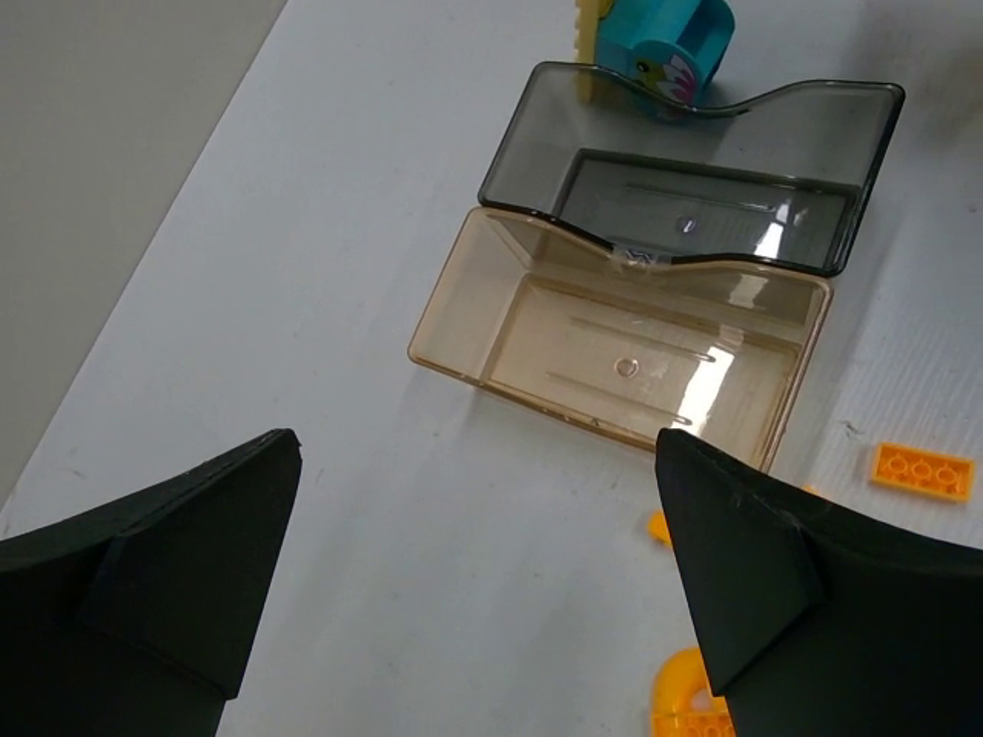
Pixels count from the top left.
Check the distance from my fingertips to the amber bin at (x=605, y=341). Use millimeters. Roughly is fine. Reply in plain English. Around 173 millimetres to the amber bin.
